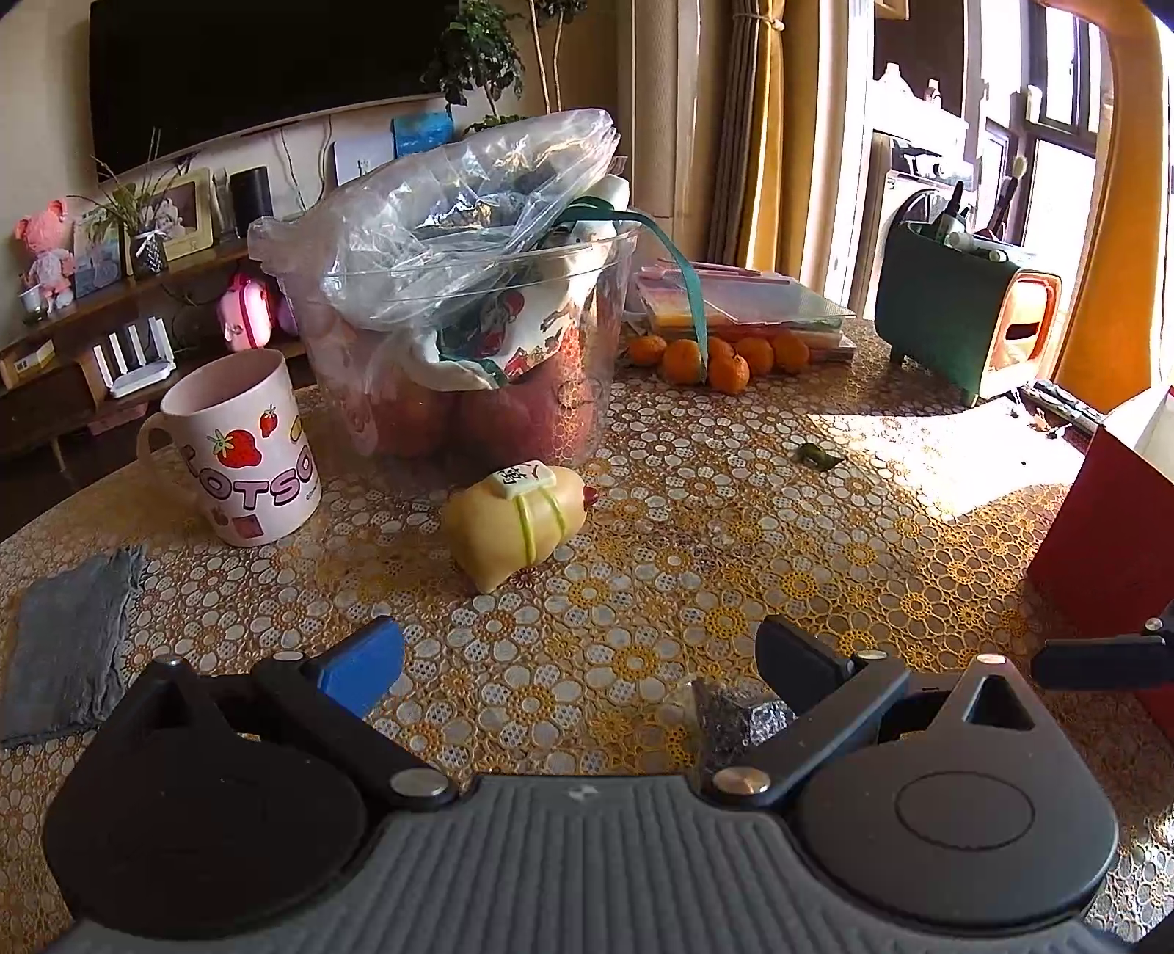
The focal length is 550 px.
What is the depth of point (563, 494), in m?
0.261
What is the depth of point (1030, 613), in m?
0.229
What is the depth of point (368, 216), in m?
0.233
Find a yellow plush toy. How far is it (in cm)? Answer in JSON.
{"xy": [503, 525], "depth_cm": 24.4}
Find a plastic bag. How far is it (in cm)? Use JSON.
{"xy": [422, 230], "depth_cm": 25.5}
